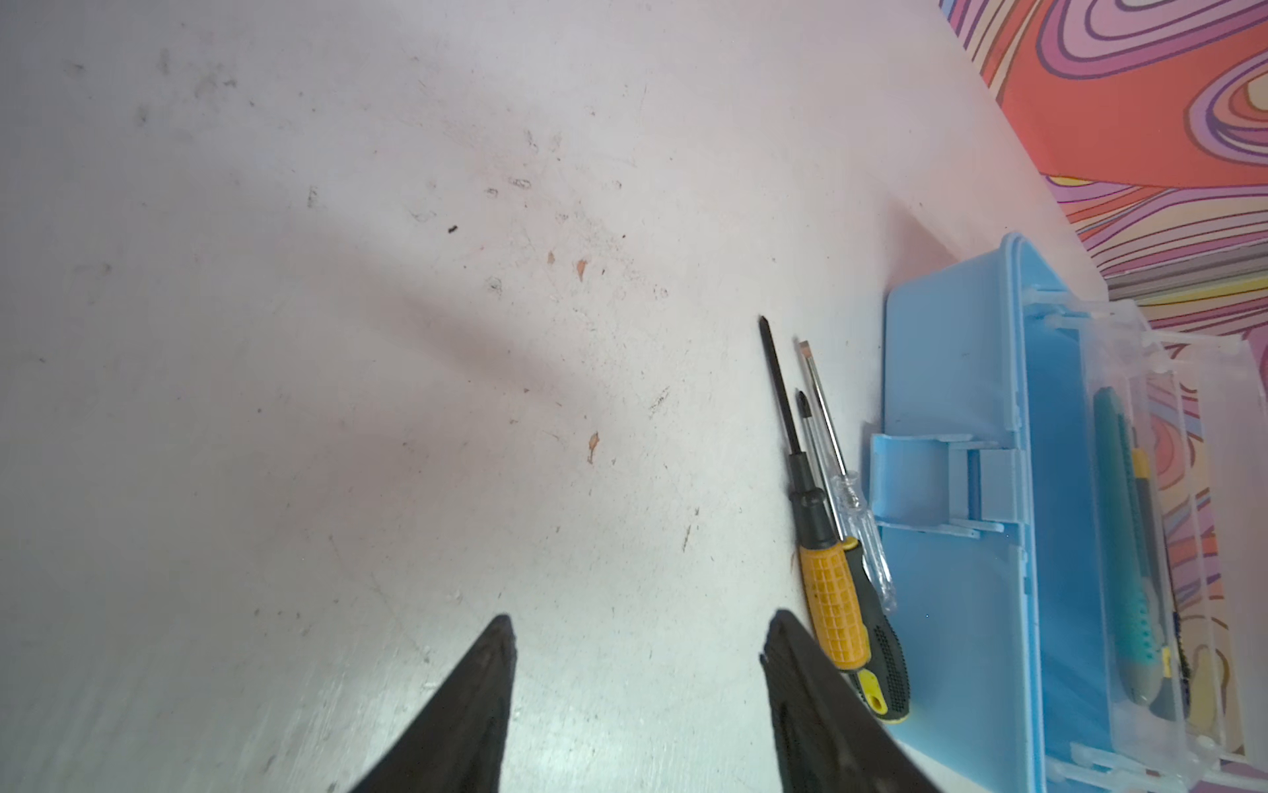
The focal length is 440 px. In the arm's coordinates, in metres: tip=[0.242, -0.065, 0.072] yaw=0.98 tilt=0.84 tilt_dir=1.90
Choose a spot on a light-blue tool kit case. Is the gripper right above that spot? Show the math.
Light-blue tool kit case: at (988, 483)
Going straight down, the gripper lands at: (524, 582)
Gap right in the image ≈ 0.207 m
Gap up in the image ≈ 0.028 m
Image right, in the arm's axes = (cos(yaw), sin(yaw)) = (cos(0.98), sin(0.98)) = (0.557, 0.830)
Image up, in the arm's axes = (-sin(yaw), cos(yaw)) = (-0.830, 0.557)
Move = gap right × image right + gap up × image up = 0.207 × (0.557, 0.830) + 0.028 × (-0.830, 0.557) = (0.092, 0.187) m
Goal = tip + move = (0.242, -0.065) + (0.092, 0.187) = (0.334, 0.122) m
Length of the move = √(0.092² + 0.187²) = 0.208 m
Lined up (within 0.02 m)? 0.208 ≥ 0.02, so no
